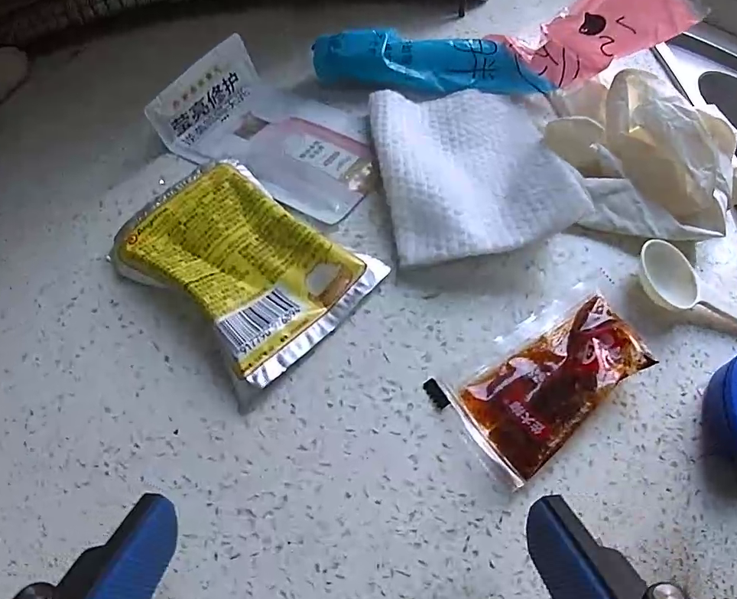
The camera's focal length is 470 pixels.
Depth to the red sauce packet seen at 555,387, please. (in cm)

14.1 cm

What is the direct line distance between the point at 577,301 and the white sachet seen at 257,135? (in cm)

15.5 cm

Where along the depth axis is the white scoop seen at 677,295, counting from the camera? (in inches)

6.0 in

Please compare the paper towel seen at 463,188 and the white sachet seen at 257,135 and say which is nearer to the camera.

The paper towel

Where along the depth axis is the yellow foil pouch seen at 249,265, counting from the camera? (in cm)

16.4 cm

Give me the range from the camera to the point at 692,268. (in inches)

6.2 in

